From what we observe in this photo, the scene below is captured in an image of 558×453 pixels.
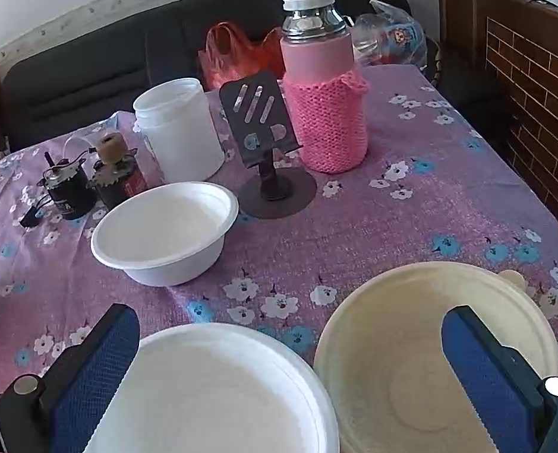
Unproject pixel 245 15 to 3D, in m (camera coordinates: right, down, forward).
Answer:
(-0.132, -0.792, 1.209)

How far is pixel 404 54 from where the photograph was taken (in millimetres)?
975

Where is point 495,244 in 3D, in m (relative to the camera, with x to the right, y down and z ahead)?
(0.177, 0.018, 0.262)

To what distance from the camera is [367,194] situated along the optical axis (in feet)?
1.132

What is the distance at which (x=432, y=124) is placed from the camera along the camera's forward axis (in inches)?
15.90

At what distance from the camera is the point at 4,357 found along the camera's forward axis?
0.273 meters

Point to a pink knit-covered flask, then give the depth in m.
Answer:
[326, 88], 0.312 m

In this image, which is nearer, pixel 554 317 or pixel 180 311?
pixel 554 317

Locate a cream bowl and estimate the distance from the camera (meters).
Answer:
(433,379), 0.210 meters

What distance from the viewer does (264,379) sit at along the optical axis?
0.673 feet

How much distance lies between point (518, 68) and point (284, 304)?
3.360 feet

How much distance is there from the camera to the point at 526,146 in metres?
0.891

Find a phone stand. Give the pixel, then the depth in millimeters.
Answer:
[267, 154], 348 millimeters

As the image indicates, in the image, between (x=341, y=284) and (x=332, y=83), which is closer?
(x=341, y=284)

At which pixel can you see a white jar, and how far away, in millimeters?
[177,127], 367 millimeters

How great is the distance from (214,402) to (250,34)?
4.319ft

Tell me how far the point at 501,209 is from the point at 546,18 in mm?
761

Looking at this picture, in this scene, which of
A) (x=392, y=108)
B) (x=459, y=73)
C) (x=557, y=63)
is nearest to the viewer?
(x=392, y=108)

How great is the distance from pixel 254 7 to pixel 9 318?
1.300 metres

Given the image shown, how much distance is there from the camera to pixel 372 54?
99.8cm

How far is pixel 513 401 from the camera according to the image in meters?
0.062
